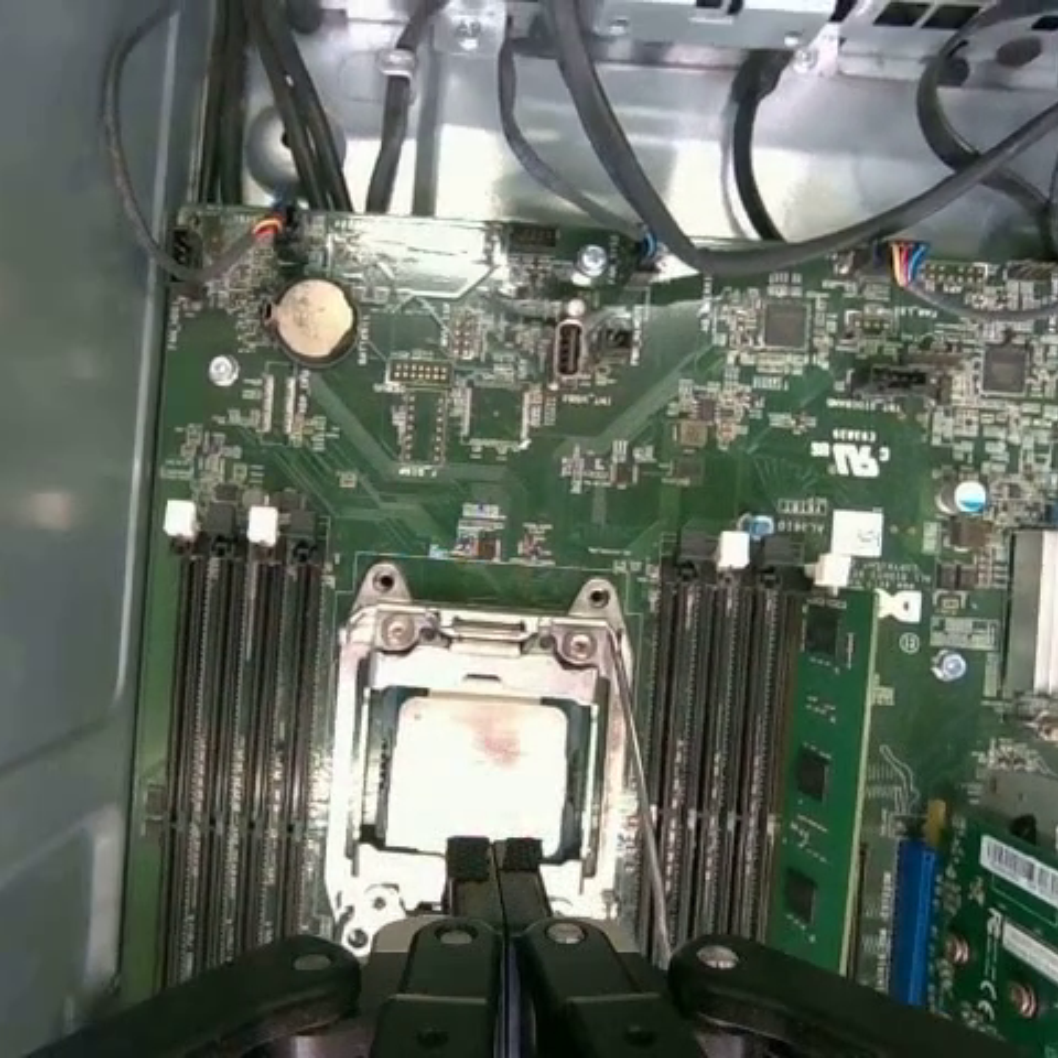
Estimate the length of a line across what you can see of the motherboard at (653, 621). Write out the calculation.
Real span ≈ 17.2 cm
Edges: (636, 931), (674, 271)
Apparent span = √((674 - 636)² + (931 - 271)²) = 661 px
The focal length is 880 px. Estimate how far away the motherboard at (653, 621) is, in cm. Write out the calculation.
Distance = focal length × real span / apparent span = 880 × 17.2 / 661 = 22.9 cm
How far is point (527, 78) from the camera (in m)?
0.242
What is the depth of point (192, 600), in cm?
22.6
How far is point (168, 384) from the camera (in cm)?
23.0
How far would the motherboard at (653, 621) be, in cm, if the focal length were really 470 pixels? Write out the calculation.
Distance = focal length × real span / apparent span = 470 × 17.2 / 661 = 12.2 cm
